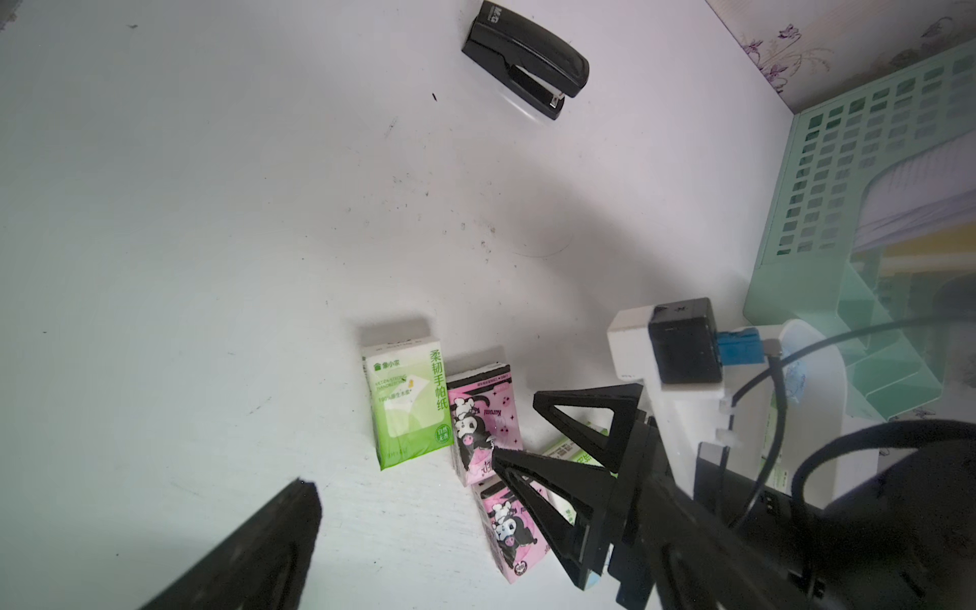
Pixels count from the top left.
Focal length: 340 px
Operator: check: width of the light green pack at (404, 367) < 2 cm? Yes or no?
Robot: no
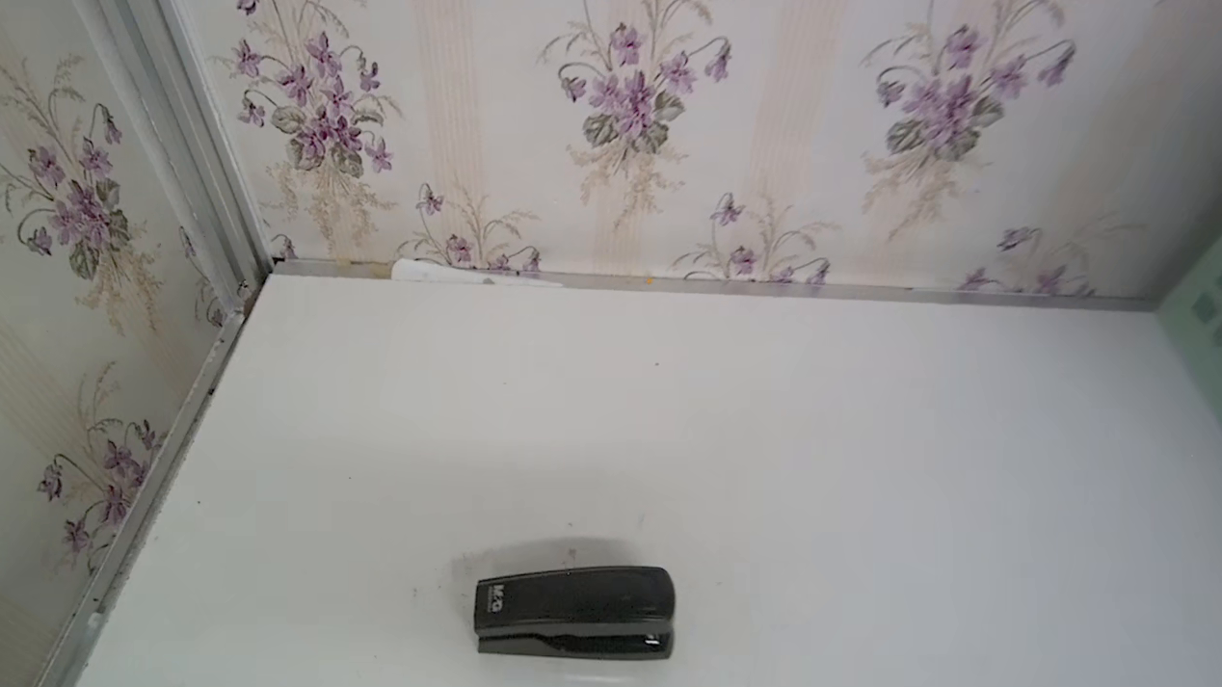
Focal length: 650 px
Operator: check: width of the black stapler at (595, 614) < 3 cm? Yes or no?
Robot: no
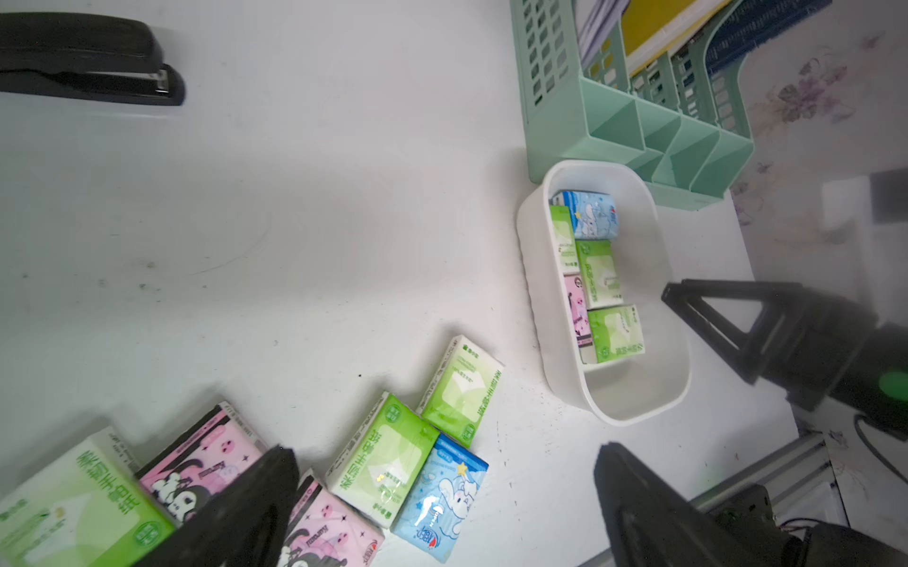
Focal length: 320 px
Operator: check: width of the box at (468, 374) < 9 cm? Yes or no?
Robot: yes
